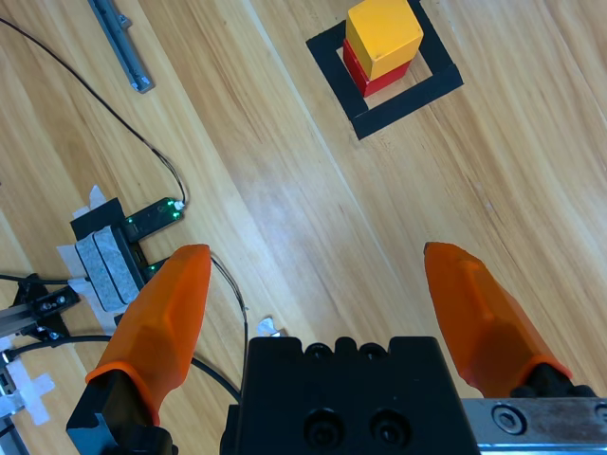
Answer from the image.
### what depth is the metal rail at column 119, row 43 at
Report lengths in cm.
Around 33.7 cm

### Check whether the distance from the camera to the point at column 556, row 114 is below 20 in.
Yes

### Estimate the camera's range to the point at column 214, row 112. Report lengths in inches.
Around 13.6 in

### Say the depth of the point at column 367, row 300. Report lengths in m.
Around 0.341 m

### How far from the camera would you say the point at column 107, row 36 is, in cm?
Around 33.6 cm

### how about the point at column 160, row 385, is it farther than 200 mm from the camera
No

